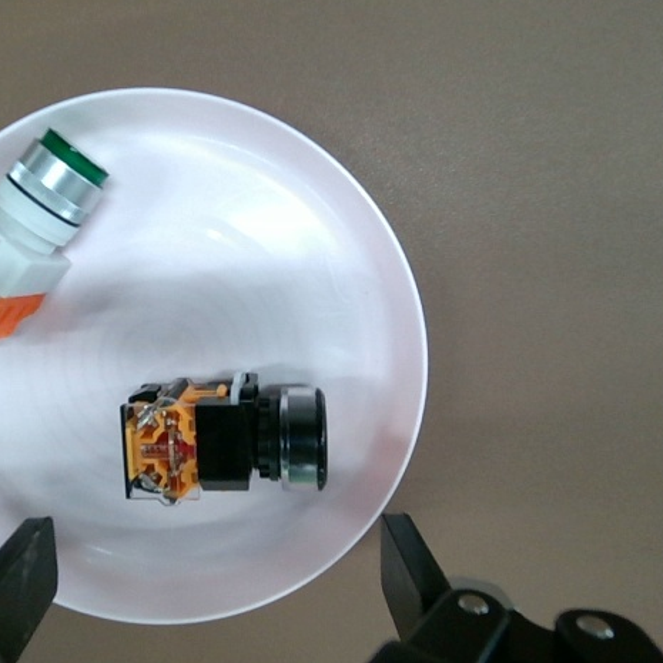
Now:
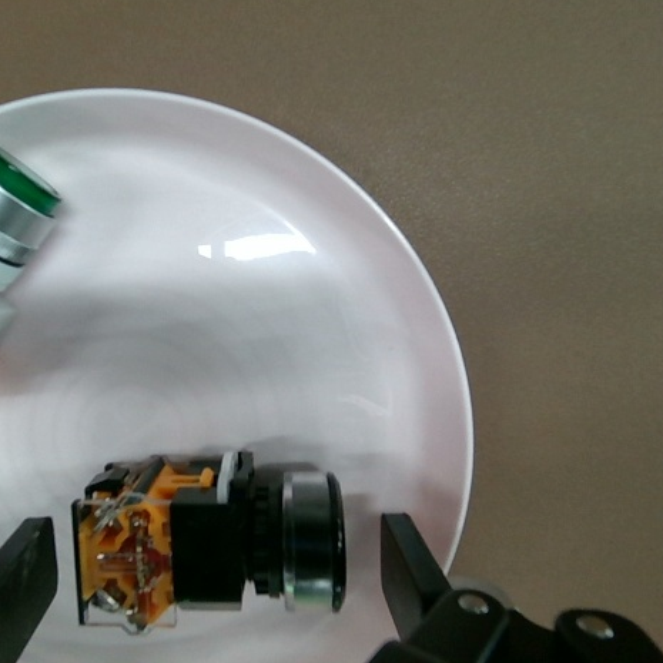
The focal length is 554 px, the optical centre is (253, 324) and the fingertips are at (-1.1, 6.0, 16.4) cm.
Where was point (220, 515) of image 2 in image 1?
[232, 415]
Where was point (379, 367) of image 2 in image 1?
[358, 308]
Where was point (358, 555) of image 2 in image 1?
[339, 456]
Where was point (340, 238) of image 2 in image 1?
[326, 206]
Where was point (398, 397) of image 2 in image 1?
[372, 333]
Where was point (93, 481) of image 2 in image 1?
[134, 393]
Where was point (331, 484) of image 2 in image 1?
[318, 395]
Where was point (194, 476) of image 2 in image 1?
[212, 390]
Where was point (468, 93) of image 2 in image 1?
[430, 87]
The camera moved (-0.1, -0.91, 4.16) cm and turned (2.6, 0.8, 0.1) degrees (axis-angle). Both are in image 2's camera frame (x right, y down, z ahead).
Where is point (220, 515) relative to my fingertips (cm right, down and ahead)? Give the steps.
In image 1: (232, 415)
Lens distortion: small
Corrected for the turn = (232, 415) rotated by (-2.6, -0.8, -0.1) degrees = (224, 441)
Disparity in y = 441 − 515 = -74 px
Pixels from centre = 441 − 324 = 117 px
Depth = (focal length × move down − pixels from centre × move ahead) / disparity = (554 × (-0.91) − 117 × 4.16) / (-74) = (-504.14 − 486.72) / (-74) = -990.86 / (-74) = 13.4 cm
Right of the camera = (x − centre x) × depth / focal length = (220 − 253) × 13.4 / 554 = -0.8 cm
Down from the camera = (y − centre y) × depth / focal length = (515 − 324) × 13.4 / 554 = 4.6 cm
From the fingertips = (right, down, depth) − fingertips = (-0.8, 4.6, 13.4) − (-1.1, 6.0, 16.4) = (0.3, -1.4, -3.0) cm
If I closed now, would that point be between the fingertips? maybe
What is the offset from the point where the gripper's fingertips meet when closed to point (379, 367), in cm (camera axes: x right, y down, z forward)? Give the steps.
In image 1: (358, 308)
Lens distortion: small
Corrected for the turn = (358, 308) rotated by (-2.6, -0.8, -0.1) degrees = (350, 333)
Disparity in y = 333 − 367 = -34 px
Pixels from centre = 333 − 324 = 9 px
Depth = (focal length × move down − pixels from centre × move ahead) / disparity = (554 × (-0.91) − 9 × 4.16) / (-34) = (-504.14 − 37.44) / (-34) = -541.58 / (-34) = 15.9 cm
Right of the camera = (x − centre x) × depth / focal length = (379 − 253) × 15.9 / 554 = 3.6 cm
Down from the camera = (y − centre y) × depth / focal length = (367 − 324) × 15.9 / 554 = 1.2 cm
From the fingertips = (right, down, depth) − fingertips = (3.6, 1.2, 15.9) − (-1.1, 6.0, 16.4) = (4.7, -4.8, -0.5) cm
If I closed now, would that point be between the fingertips? no
